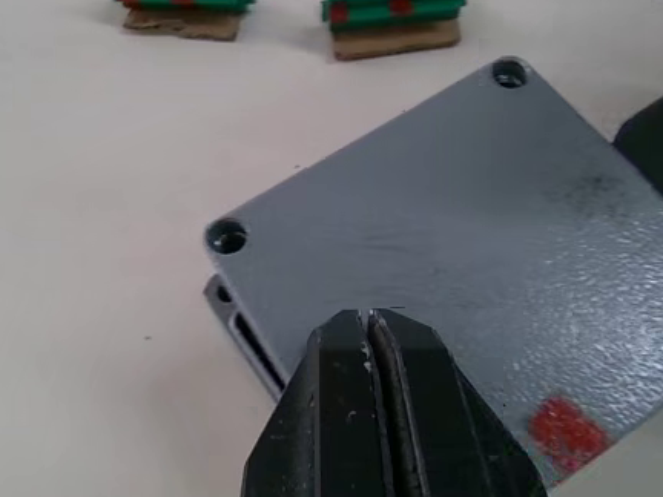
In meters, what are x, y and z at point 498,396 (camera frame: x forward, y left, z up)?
(0.103, -0.028, -0.025)

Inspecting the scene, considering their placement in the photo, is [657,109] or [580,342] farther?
[657,109]

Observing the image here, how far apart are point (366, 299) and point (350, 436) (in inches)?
1.87

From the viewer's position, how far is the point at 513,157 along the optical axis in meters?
0.119

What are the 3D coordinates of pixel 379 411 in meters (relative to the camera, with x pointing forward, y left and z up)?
(0.071, -0.006, -0.019)

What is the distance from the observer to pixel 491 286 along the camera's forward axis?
110mm

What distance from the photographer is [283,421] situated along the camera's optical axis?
0.070m

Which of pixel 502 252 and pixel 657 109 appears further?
pixel 657 109

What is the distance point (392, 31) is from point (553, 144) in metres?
0.109

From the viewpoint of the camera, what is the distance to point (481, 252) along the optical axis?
11.2cm

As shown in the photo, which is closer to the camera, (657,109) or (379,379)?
(379,379)

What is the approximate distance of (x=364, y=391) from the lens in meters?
0.071

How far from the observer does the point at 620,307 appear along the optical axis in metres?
0.107

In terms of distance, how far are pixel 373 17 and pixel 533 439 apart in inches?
5.98

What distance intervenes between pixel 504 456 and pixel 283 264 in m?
0.060

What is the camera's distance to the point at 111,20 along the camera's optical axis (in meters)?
0.218

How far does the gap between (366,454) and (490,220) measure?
0.207 feet

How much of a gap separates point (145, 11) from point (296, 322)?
15.7 centimetres

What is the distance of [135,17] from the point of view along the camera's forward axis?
21.6 cm

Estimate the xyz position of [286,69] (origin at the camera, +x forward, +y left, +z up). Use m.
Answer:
(0.209, 0.015, 0.061)

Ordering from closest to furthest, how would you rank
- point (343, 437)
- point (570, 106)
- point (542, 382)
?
1. point (343, 437)
2. point (542, 382)
3. point (570, 106)

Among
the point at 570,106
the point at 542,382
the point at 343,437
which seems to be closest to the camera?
the point at 343,437

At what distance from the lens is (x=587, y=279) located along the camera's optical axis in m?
0.109
